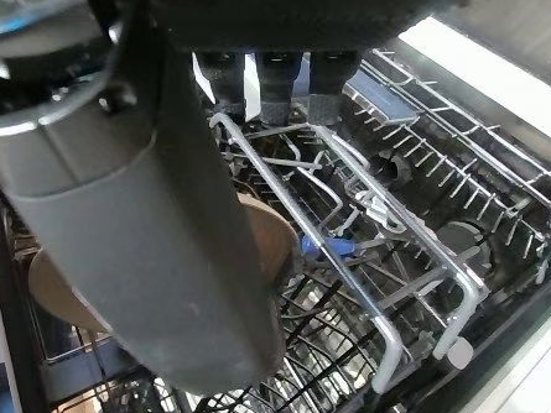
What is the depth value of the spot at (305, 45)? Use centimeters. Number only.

7.3

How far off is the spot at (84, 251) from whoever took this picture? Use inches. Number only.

2.4

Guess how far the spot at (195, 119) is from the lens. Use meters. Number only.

0.066

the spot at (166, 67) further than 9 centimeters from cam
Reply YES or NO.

NO.

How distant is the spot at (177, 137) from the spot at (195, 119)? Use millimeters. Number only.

8

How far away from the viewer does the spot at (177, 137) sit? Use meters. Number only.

0.059

